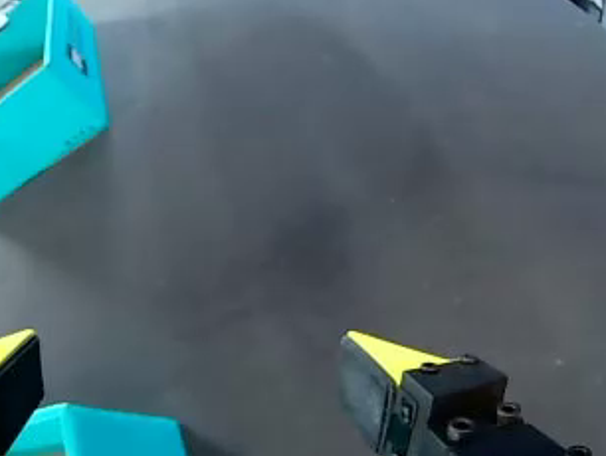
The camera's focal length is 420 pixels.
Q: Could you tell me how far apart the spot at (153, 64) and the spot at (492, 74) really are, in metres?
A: 0.479 m
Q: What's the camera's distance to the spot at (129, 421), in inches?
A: 10.7 in
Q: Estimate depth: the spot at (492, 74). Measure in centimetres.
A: 41.3 cm
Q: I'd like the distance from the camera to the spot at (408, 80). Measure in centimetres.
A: 43.9 cm
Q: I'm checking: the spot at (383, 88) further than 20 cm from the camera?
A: Yes
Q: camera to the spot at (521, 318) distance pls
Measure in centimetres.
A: 31.1 cm
